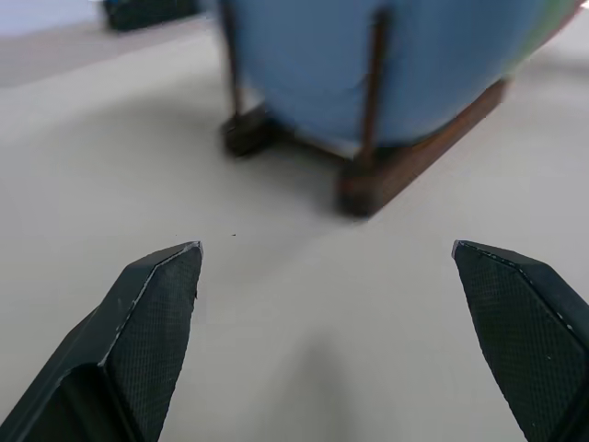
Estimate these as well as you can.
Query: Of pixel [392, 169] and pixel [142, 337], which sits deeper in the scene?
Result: That would be pixel [392, 169].
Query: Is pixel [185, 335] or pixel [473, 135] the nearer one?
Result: pixel [185, 335]
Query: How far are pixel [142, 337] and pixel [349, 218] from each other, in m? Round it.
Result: Somewhere around 0.17 m.
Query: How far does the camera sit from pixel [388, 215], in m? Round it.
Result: About 0.22 m from the camera.
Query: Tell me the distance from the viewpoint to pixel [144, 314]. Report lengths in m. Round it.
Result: Pixel [144, 314] sits about 0.07 m away.
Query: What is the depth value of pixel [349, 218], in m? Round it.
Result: 0.22 m.
